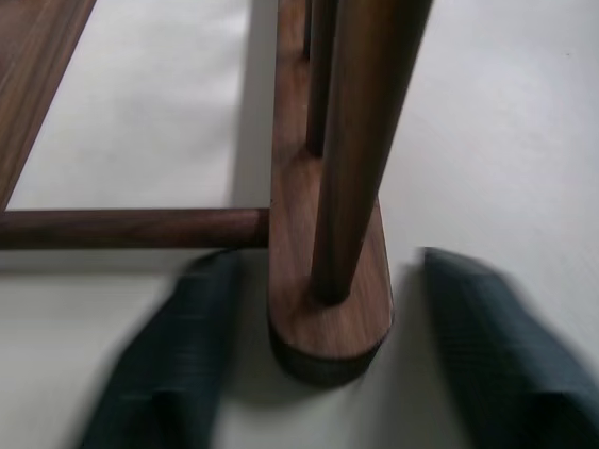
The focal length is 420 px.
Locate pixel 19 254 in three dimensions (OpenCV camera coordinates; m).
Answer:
(-0.069, 0.007, 0.100)

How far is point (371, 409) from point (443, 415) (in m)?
0.014

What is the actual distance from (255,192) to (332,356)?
0.167ft

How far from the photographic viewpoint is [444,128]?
130mm

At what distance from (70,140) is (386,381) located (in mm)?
109

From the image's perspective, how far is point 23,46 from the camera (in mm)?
138

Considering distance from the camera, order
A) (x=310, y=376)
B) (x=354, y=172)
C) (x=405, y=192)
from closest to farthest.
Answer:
(x=354, y=172) < (x=310, y=376) < (x=405, y=192)

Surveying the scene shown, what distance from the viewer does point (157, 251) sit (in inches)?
3.98

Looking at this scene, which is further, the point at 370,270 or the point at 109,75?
the point at 109,75

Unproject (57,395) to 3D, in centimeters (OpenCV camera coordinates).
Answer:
(-4.8, 3.4, 8.2)

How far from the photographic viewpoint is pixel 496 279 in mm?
85

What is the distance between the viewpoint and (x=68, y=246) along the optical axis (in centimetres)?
10.0

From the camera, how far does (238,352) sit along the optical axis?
3.45 inches

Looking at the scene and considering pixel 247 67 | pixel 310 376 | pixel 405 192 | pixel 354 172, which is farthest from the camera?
pixel 247 67

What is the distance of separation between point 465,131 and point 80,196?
113mm

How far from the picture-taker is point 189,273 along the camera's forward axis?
92mm

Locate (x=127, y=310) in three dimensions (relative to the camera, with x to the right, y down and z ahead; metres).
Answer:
(-0.038, 0.019, 0.091)

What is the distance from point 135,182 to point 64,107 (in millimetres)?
44

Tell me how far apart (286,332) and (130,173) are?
67mm

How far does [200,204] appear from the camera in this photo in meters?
0.108

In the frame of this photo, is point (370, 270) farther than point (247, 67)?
No

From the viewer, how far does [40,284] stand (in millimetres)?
95

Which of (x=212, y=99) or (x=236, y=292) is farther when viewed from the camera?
(x=212, y=99)
